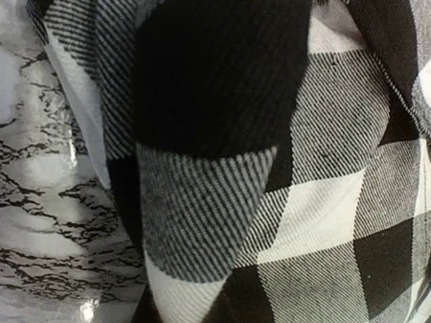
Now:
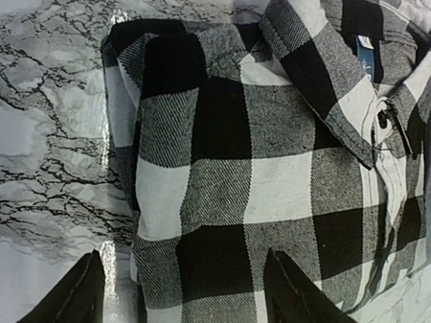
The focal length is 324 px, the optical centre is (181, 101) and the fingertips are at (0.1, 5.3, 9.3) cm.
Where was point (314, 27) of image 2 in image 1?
out of view
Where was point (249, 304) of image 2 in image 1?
out of view
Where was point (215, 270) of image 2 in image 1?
out of view
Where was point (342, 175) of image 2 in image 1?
[400, 181]
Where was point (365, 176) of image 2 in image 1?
[422, 176]
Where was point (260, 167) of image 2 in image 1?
[301, 196]
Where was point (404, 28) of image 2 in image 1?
out of view
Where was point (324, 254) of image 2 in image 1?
[370, 287]
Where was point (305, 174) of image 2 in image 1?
[358, 187]
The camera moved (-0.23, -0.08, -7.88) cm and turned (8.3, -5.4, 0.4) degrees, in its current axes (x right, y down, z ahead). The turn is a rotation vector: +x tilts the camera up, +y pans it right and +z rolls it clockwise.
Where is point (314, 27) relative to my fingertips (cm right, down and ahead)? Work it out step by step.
Same point in image 1: out of view, so can't triangulate
Depth ~ 14.6 cm
Right of the camera ~ 6.5 cm
Down from the camera ~ -3.6 cm
From the fingertips = (right, down, depth) - fingertips = (6.5, -3.6, 14.6) - (0.1, 5.3, 9.3) = (6.4, -8.9, 5.3) cm
Is that point where the fingertips would close? no
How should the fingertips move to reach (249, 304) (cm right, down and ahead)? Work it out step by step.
Same point in image 1: out of view, so can't triangulate
Depth ~ 13.3 cm
Right of the camera ~ 3.3 cm
Down from the camera ~ 9.8 cm
From the fingertips = (right, down, depth) - fingertips = (3.3, 9.8, 13.3) - (0.1, 5.3, 9.3) = (3.2, 4.5, 4.0) cm
Is that point where the fingertips would close? no
